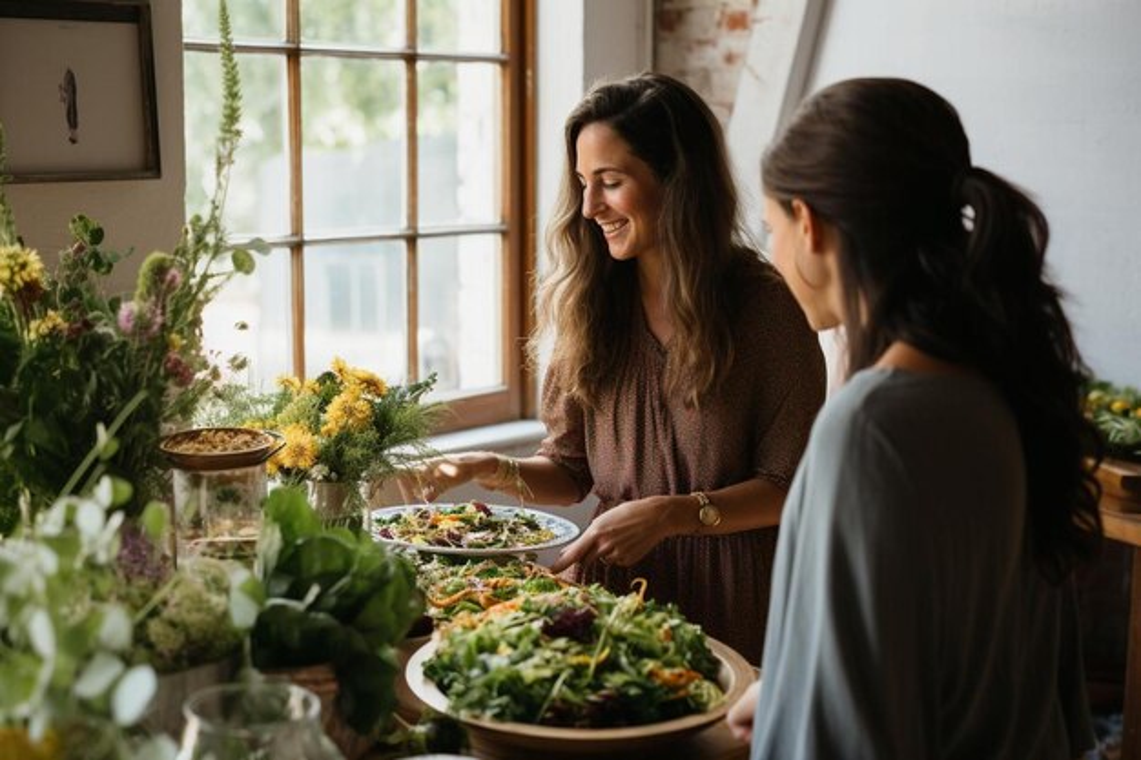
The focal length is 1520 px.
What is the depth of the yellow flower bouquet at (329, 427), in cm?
239.5
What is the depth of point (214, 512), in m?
1.855
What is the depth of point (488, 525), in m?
2.771
